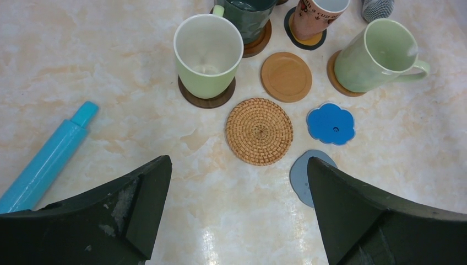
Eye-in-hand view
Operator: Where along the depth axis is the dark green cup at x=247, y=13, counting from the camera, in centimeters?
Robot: 31.3 cm
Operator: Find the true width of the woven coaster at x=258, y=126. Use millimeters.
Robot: 107 mm
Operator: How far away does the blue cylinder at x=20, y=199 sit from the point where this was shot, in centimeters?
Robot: 27.5 cm
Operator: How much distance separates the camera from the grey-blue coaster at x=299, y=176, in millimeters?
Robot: 372 mm
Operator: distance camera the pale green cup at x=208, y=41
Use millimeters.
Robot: 321 mm
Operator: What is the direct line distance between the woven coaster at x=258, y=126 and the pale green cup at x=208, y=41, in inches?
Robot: 5.7 in
